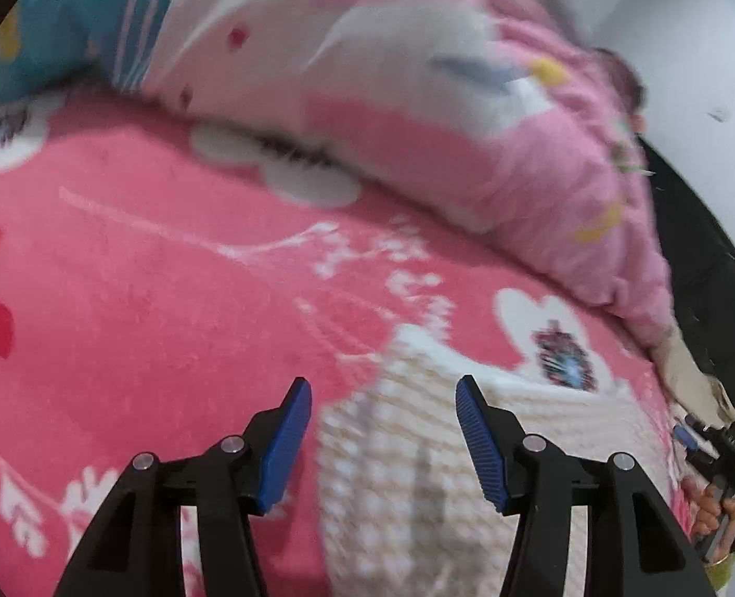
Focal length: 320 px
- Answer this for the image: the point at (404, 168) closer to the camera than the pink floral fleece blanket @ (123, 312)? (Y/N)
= N.
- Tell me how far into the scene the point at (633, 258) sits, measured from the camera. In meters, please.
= 0.369
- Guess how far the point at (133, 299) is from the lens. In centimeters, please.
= 15.9
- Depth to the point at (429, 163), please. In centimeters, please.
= 27.4
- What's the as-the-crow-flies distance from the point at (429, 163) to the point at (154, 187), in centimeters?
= 24.8
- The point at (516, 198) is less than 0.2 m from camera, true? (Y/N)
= N.
